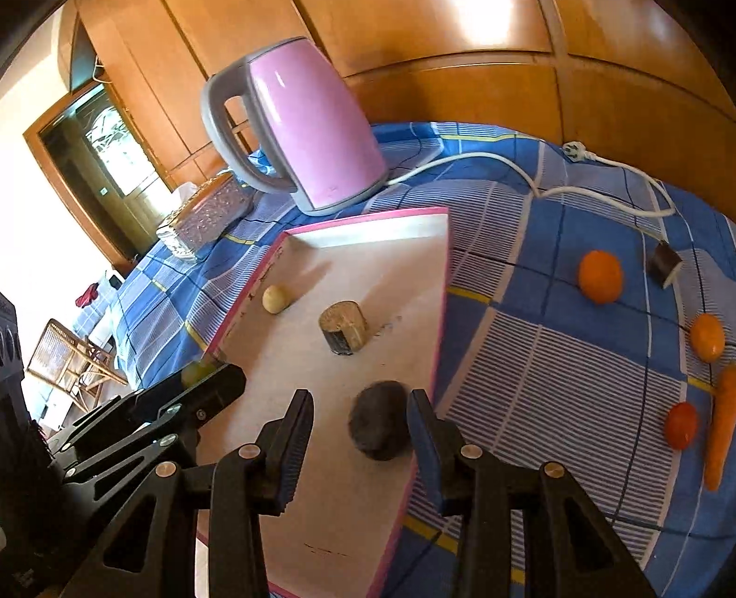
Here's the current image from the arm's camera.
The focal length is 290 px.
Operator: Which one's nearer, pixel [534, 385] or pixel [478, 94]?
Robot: pixel [534, 385]
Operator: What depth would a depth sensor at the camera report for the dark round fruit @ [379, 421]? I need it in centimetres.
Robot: 14.1 centimetres
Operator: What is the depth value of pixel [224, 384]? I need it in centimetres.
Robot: 12.9 centimetres
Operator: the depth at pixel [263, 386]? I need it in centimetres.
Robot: 21.1 centimetres
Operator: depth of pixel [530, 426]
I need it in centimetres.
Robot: 13.5 centimetres
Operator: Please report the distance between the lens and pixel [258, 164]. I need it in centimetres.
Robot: 68.6 centimetres
